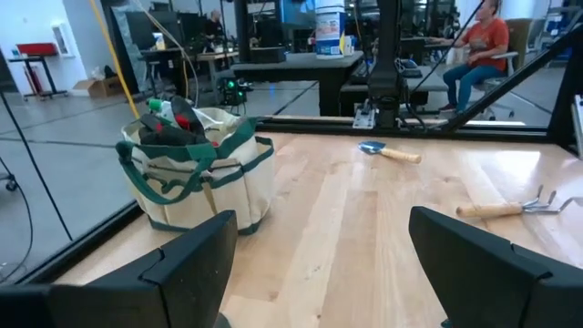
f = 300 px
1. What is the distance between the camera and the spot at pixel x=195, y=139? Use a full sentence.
As far as I can tell, the spot at pixel x=195, y=139 is 12.7 inches from the camera.
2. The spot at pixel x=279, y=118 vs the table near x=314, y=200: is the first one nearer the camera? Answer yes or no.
No.
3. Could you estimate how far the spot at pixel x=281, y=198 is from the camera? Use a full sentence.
As far as I can tell, the spot at pixel x=281, y=198 is 18.8 inches from the camera.
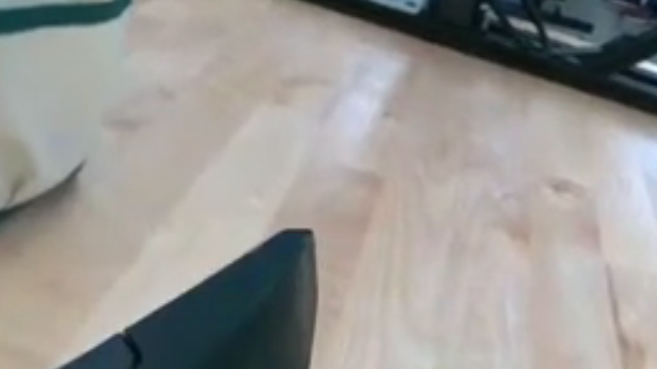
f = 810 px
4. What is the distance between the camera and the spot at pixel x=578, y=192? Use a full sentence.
As far as I can tell, the spot at pixel x=578, y=192 is 21.4 inches from the camera.
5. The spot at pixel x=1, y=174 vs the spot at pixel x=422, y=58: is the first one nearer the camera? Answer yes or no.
Yes.
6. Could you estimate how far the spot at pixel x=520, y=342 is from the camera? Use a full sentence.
As far as I can tell, the spot at pixel x=520, y=342 is 15.3 inches from the camera.
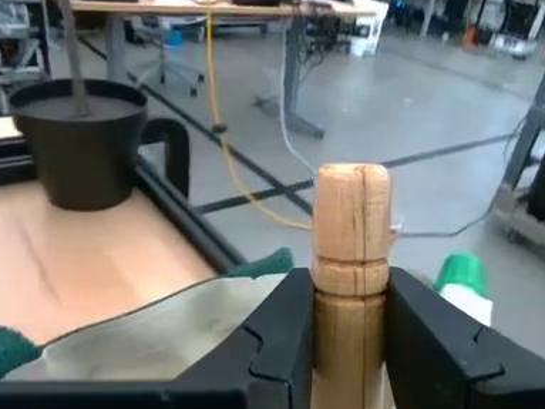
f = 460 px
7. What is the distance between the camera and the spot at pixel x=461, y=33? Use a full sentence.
As far as I can tell, the spot at pixel x=461, y=33 is 232.7 inches from the camera.
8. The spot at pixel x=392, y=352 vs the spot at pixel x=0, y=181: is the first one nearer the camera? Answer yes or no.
Yes.
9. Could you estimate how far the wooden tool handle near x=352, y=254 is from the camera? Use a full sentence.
As far as I can tell, the wooden tool handle near x=352, y=254 is 3.7 inches from the camera.
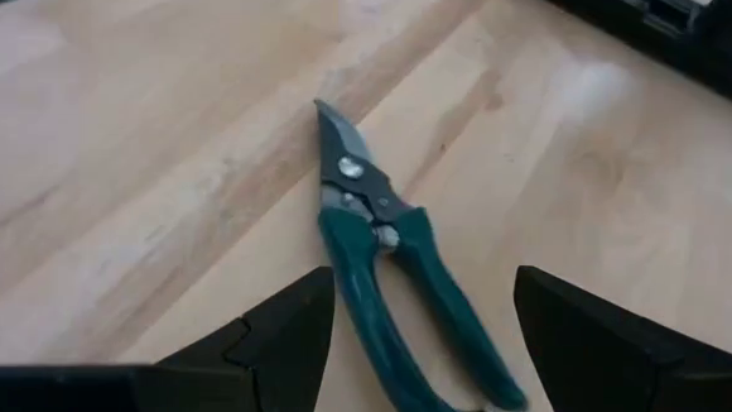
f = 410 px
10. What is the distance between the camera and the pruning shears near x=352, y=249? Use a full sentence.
As far as I can tell, the pruning shears near x=352, y=249 are 6.3 inches from the camera.
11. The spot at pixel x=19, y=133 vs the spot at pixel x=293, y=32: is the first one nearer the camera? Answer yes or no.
Yes.
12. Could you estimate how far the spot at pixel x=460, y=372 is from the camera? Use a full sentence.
As far as I can tell, the spot at pixel x=460, y=372 is 6.2 inches from the camera.
